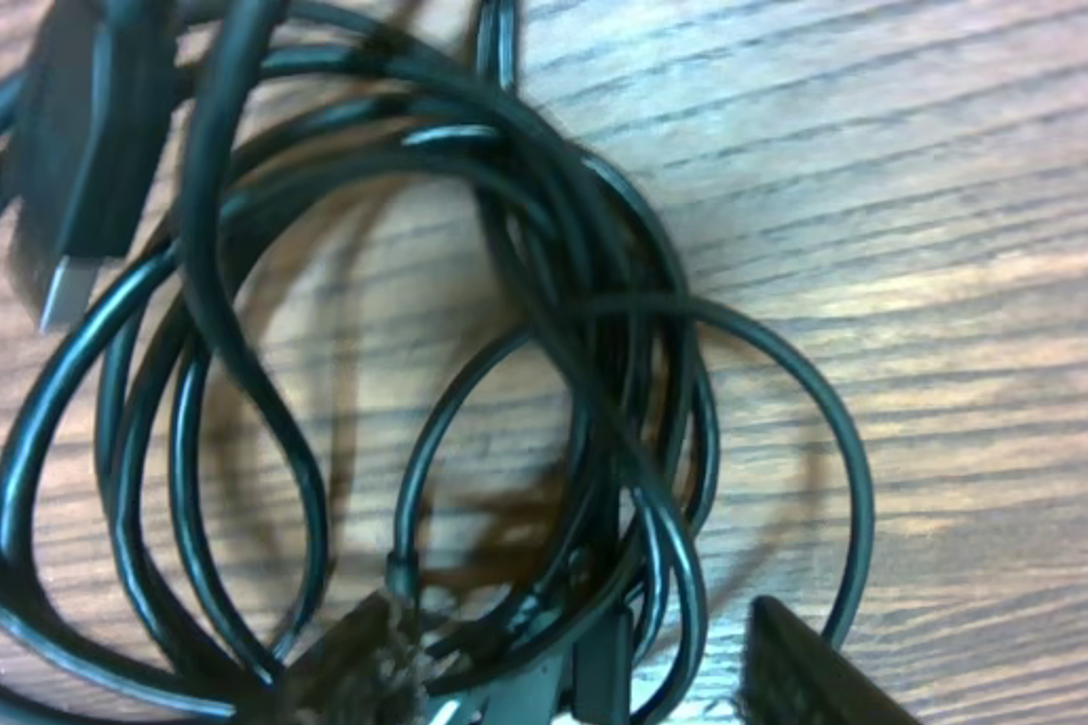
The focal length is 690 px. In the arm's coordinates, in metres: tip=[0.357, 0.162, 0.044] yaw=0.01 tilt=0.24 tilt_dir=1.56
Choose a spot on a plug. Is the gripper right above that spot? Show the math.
Plug: pixel (96, 104)
Spot straight below the gripper: (588, 511)
Gap right in the image ≈ -0.053 m
Gap up in the image ≈ 0.068 m
Image right, in the arm's axes = (cos(yaw), sin(yaw)) = (cos(0.01), sin(0.01)) = (1.000, 0.010)
Image up, in the arm's axes = (-sin(yaw), cos(yaw)) = (-0.010, 1.000)
Move = gap right × image right + gap up × image up = -0.053 × (1.000, 0.010) + 0.068 × (-0.010, 1.000) = (-0.054, 0.067) m
Goal = tip + move = (0.357, 0.162) + (-0.054, 0.067) = (0.303, 0.229) m
Length of the move = √((-0.054)² + 0.067²) = 0.086 m
Lined up (within 0.02 m)? 0.086 ≥ 0.02, so no
